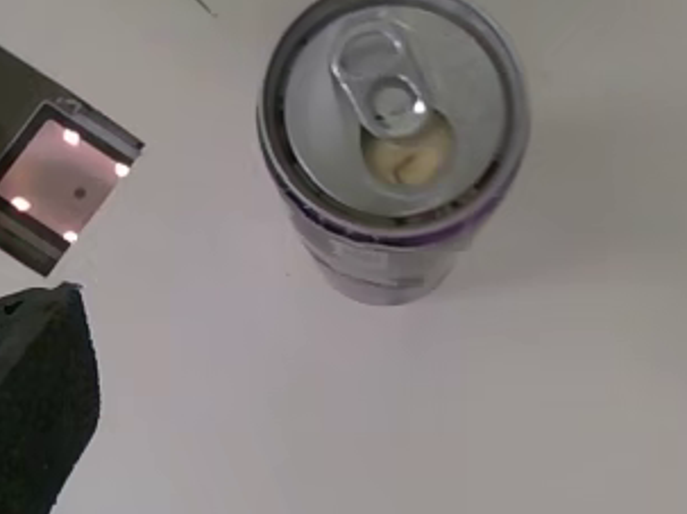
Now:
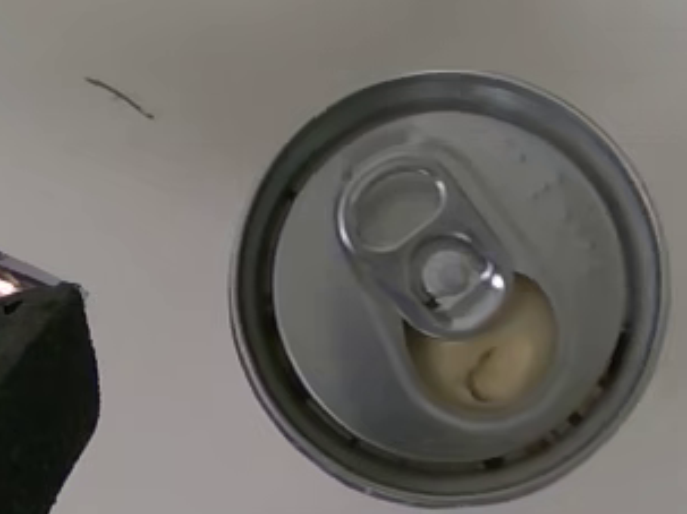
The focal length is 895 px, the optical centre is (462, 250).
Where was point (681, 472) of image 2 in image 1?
[579, 366]
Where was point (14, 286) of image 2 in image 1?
[86, 127]
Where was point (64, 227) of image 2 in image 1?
[132, 89]
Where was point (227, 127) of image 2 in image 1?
[271, 35]
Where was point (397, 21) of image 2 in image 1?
out of view
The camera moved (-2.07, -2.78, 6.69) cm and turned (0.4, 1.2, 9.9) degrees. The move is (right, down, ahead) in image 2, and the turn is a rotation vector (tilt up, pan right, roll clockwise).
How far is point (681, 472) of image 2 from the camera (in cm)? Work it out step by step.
In image 1: (579, 366)
Lens distortion: small
With the camera's turn undone = (579, 366) rotated by (-0.4, -1.2, -9.9) degrees = (579, 352)
Disparity in y = 352 − 472 = -120 px
Pixels from centre = 352 − 250 = 102 px
Depth = (focal length × move down − pixels from centre × move ahead) / disparity = (895 × (-2.78) − 102 × 6.69) / (-120) = (-2488.1 − 682.38) / (-120) = -3170.48 / (-120) = 26.4 cm
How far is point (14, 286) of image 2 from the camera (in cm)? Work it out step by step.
In image 1: (86, 127)
Lens distortion: small
With the camera's turn undone = (86, 127) rotated by (-0.4, -1.2, -9.9) degrees = (49, 201)
Disparity in y = 201 − 286 = -85 px
Pixels from centre = 201 − 250 = -49 px
Depth = (focal length × move down − pixels from centre × move ahead) / disparity = (895 × (-2.78) − (-49) × 6.69) / (-85) = (-2488.1 − (-327.81)) / (-85) = -2160.29 / (-85) = 25.4 cm
